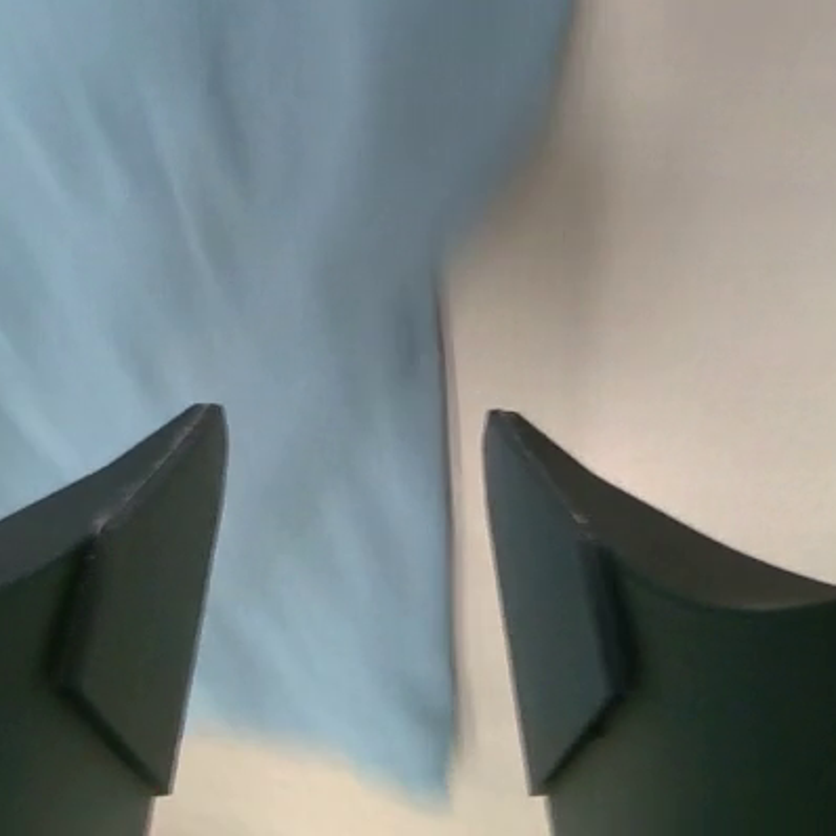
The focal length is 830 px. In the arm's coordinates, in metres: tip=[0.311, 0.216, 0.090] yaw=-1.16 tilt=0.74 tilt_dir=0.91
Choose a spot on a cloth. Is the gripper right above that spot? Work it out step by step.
Cloth: at (204, 78)
Going straight down, the gripper lands at: (472, 333)
Error right in the image ≈ -0.079 m
Error up in the image ≈ 0.067 m
Image right, in the arm's axes = (cos(yaw), sin(yaw)) = (cos(-1.16), sin(-1.16)) = (0.399, -0.917)
Image up, in the arm's axes = (-sin(yaw), cos(yaw)) = (0.917, 0.399)
Move = error right * image right + error up * image up = -0.079 * (0.399, -0.917) + 0.067 * (0.917, 0.399) = (0.030, 0.099) m
Goal = tip + move = (0.311, 0.216) + (0.030, 0.099) = (0.341, 0.315) m
Length of the move = sqrt(0.030^2 + 0.099^2) = 0.103 m
Lined up (within 0.02 m)? 0.103 >= 0.02, so no
